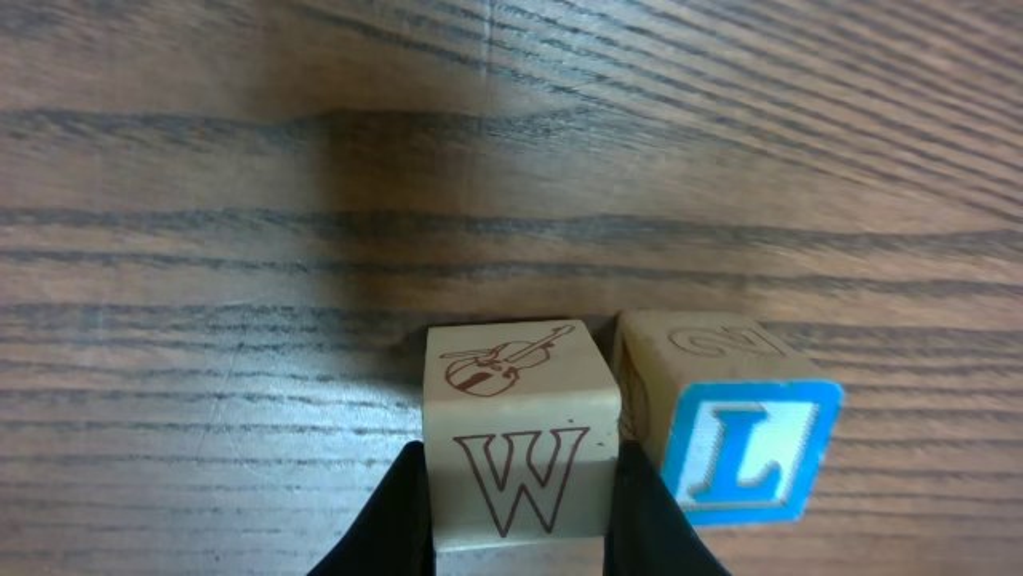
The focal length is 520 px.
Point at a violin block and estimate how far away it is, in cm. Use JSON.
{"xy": [520, 389], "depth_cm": 7.7}
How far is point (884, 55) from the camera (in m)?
0.098
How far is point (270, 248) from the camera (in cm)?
9.3
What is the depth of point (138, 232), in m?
0.089
